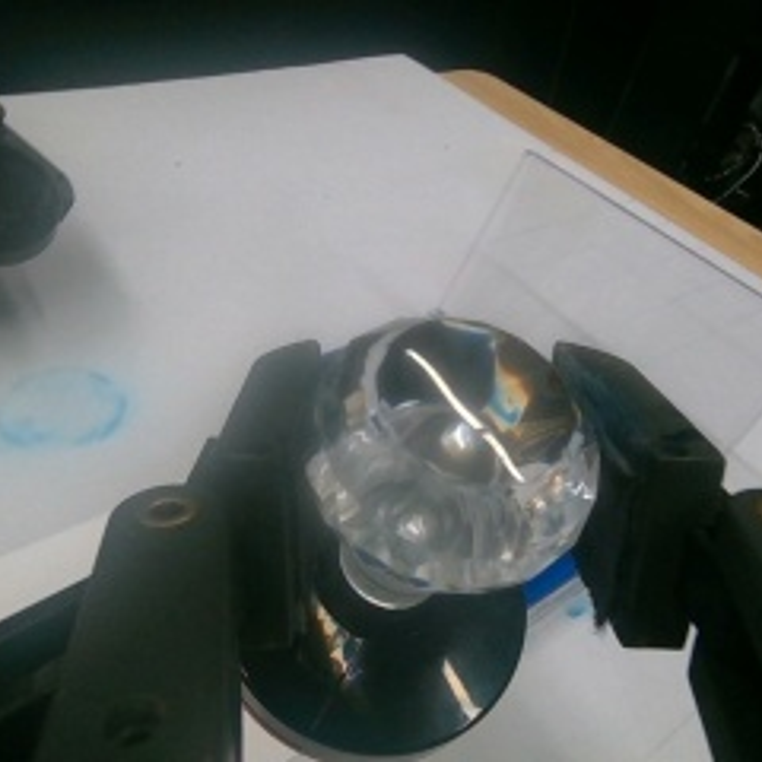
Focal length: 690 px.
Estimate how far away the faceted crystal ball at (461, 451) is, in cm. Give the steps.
Real size: about 3.5 cm
Edge pixels: (309, 482), (586, 427)
Size in the image = sqrt((586 - 309)^2 + (482 - 427)^2) = 282 px
Depth = focal length * real size / size in the image = 690 * 3.5 / 282 = 8.6 cm
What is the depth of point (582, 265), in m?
0.28
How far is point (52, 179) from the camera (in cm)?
28.4
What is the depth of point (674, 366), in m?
0.26
